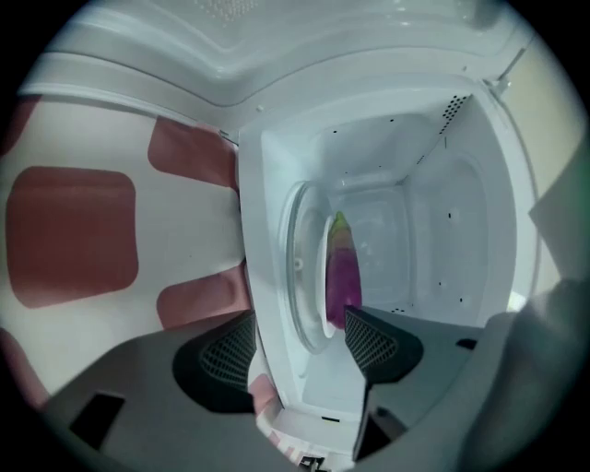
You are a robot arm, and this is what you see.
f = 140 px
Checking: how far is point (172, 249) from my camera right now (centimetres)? 7.5 centimetres
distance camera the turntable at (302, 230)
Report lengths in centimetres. 15.4 centimetres
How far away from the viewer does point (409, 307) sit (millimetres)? 238 millimetres
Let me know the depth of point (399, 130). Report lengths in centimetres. 11.6 centimetres
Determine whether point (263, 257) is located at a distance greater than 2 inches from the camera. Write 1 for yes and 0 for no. 1
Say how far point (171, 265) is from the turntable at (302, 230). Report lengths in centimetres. 12.4 centimetres
